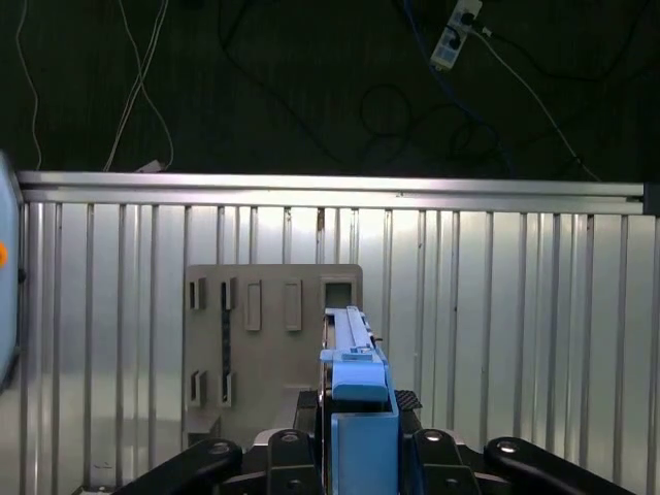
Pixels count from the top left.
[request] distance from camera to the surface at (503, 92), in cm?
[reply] 130.8
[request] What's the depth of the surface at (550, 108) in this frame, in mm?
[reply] 1308
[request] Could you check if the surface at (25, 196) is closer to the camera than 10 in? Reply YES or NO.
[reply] NO
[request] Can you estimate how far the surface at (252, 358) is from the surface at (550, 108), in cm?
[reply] 129.7
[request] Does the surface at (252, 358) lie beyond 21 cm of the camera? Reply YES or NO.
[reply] YES
